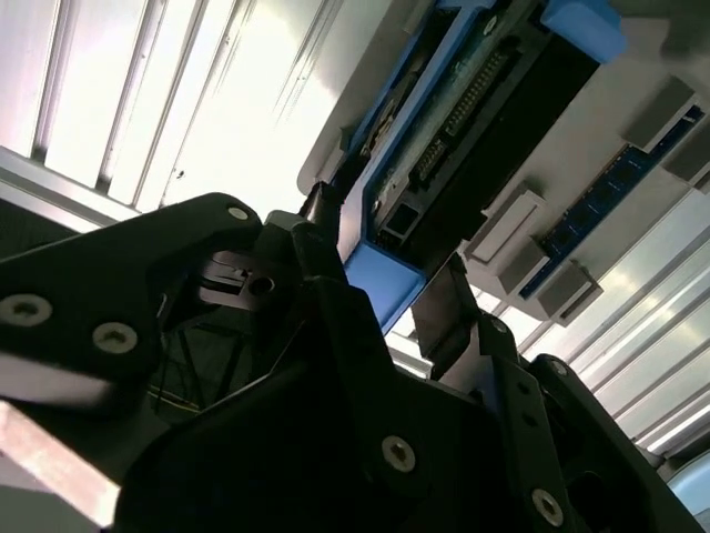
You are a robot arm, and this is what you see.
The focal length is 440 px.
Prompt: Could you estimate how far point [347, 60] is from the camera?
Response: ~23.9 centimeters

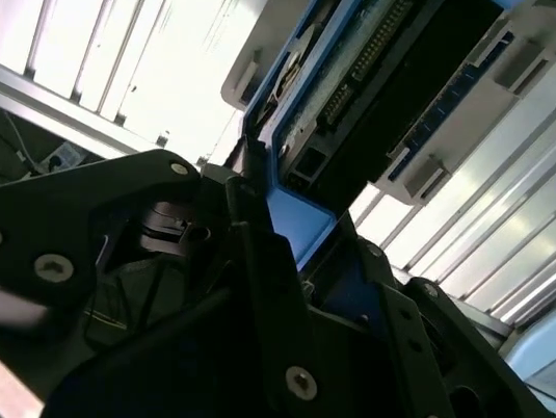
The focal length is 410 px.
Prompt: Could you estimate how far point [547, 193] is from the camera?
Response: ~39.4 centimeters

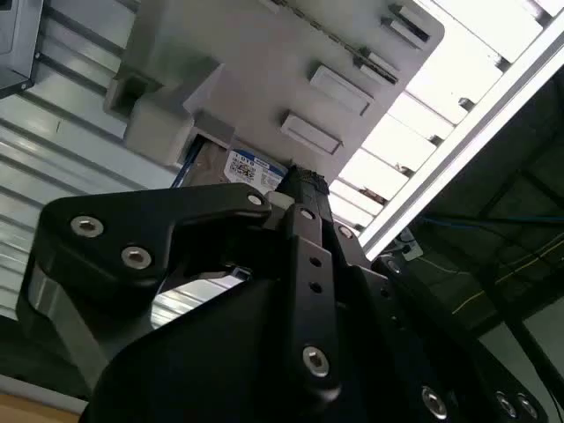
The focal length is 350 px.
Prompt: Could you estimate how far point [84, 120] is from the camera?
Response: ~32.6 centimeters

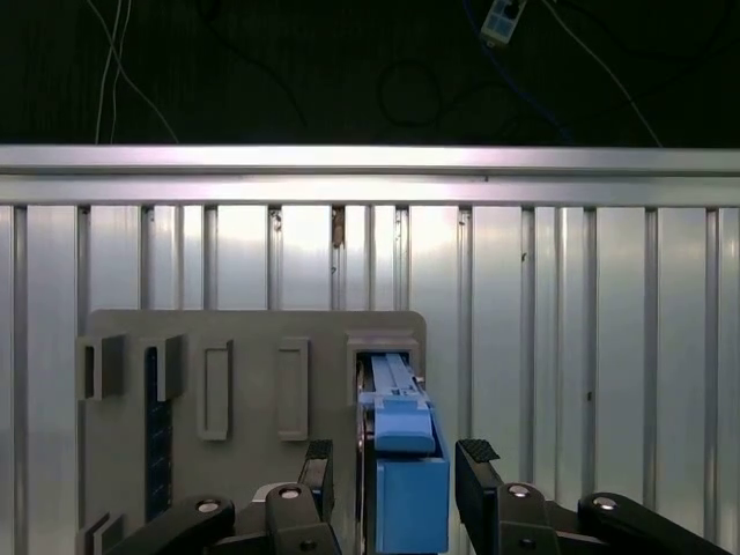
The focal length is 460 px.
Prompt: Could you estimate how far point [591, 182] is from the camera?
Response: ~28.8 centimeters

